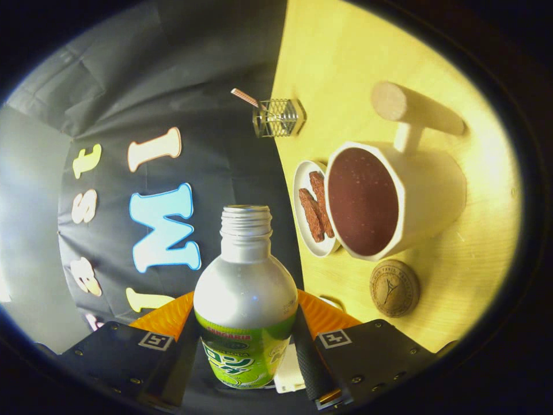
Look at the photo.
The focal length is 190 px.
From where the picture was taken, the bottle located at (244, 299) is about 8.2 cm away.
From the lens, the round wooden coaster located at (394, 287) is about 16.5 cm away.
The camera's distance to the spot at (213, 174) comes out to 64.4 cm.
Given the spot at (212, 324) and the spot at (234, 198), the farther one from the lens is the spot at (234, 198).
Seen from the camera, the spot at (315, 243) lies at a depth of 38.0 cm.
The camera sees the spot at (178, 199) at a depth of 60.9 cm.
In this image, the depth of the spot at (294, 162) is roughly 53.3 cm.
